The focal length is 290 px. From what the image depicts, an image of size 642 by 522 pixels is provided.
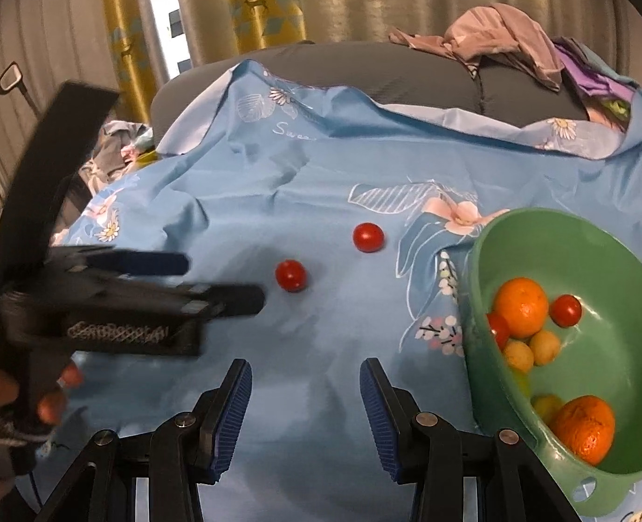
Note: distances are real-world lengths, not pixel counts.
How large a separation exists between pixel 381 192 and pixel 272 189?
0.120 m

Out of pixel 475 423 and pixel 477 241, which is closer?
pixel 475 423

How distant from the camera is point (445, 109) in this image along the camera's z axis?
1.509 feet

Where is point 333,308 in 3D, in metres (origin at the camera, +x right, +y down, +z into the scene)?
(0.010, 0.037, 0.225)

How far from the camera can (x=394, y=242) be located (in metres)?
0.271

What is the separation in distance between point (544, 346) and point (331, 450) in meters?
0.161

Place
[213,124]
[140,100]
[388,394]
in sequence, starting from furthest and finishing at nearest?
[140,100] → [213,124] → [388,394]

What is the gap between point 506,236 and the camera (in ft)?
0.582

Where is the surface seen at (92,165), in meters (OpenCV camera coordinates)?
(-0.614, -0.283, 0.569)

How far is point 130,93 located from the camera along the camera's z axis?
867 millimetres

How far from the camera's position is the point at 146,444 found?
60 millimetres

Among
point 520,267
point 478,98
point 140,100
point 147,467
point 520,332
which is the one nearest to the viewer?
point 147,467

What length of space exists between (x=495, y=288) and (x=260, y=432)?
19.6 cm

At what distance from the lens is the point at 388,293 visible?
231mm

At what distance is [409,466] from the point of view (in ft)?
0.193

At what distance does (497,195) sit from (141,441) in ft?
1.343

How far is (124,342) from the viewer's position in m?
0.087

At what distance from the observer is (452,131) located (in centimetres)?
46.5

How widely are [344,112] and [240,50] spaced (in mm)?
701

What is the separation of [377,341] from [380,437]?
4.70 inches

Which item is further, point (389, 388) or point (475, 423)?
point (475, 423)

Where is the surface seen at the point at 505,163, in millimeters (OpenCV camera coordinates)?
(313, -174, 397)

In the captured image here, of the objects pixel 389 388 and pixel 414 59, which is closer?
pixel 389 388
